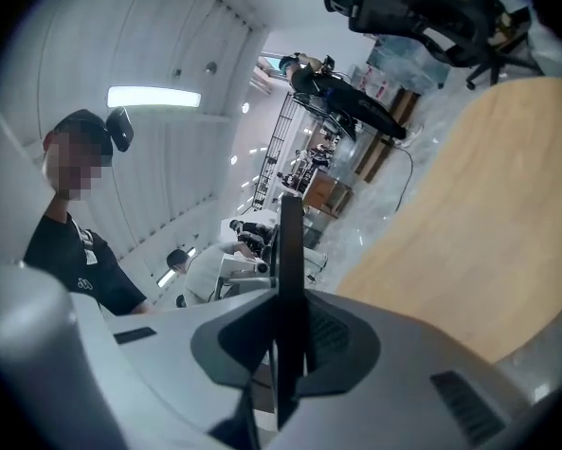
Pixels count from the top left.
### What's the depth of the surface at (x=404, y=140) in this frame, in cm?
105.3 centimeters

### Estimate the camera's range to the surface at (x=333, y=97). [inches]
40.3 inches

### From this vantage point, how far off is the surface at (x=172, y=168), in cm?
190.2 centimeters

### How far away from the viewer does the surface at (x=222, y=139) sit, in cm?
253.5 centimeters

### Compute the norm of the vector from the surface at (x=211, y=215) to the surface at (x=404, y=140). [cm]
414.1 centimeters

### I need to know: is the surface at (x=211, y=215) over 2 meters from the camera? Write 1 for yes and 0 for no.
1

